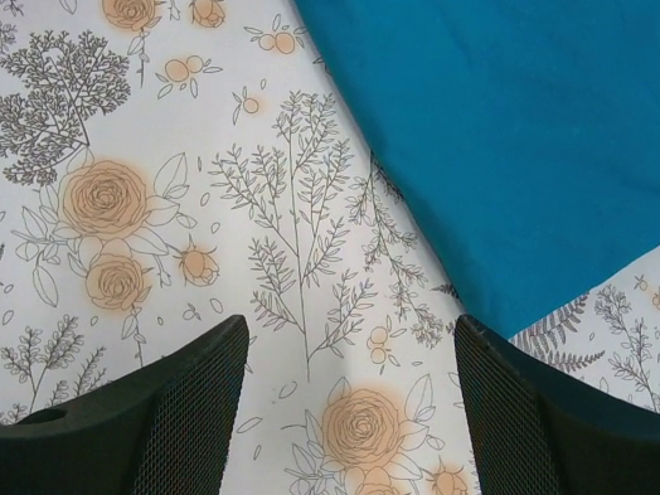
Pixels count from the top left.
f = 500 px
Sideways move to line up with the blue cloth located at [553, 106], please. right: 11.6 centimetres
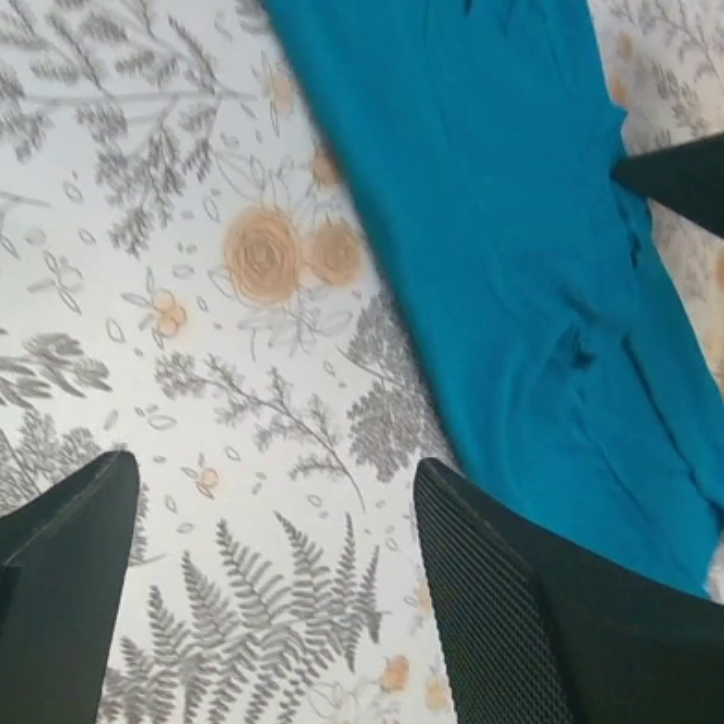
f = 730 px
Sideways move to line up with the teal fabric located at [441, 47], please. right: 8.1 centimetres
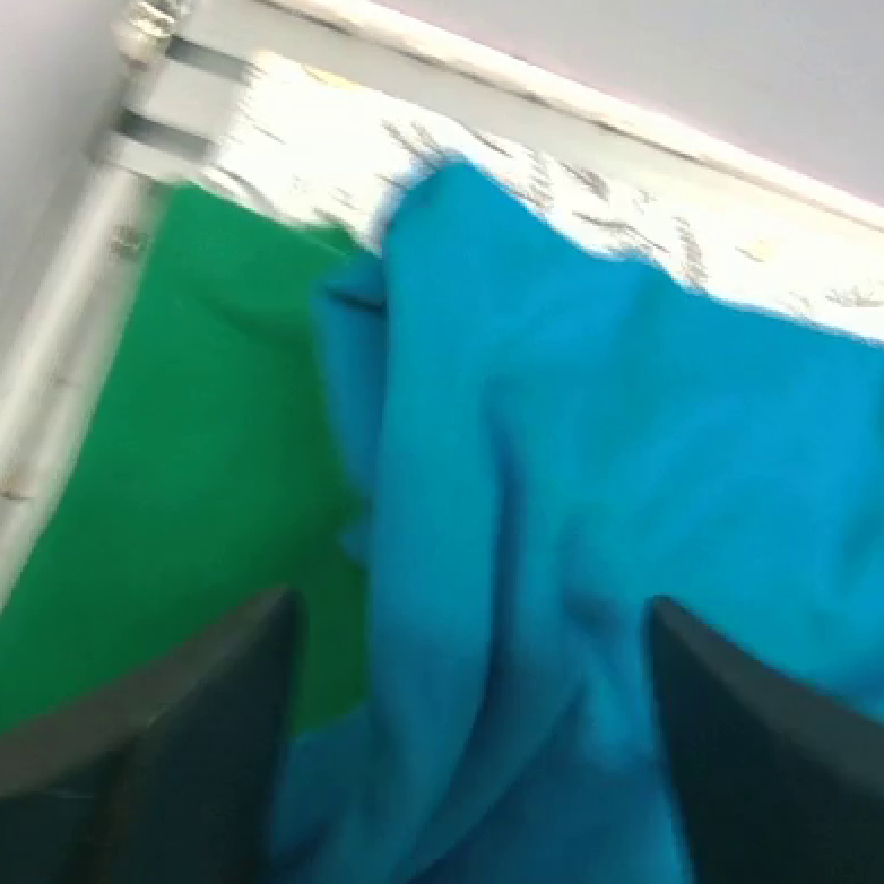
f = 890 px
Sideways move to line up with the blue cloth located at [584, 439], please. right: 2.5 centimetres
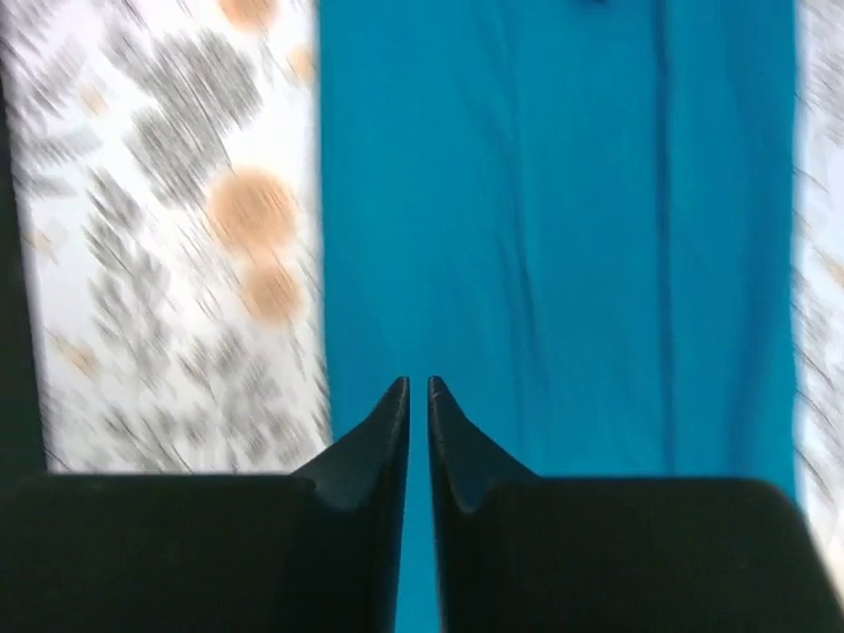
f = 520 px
Sideways move to line up with the teal fabric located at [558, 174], please. right: 7.0 centimetres
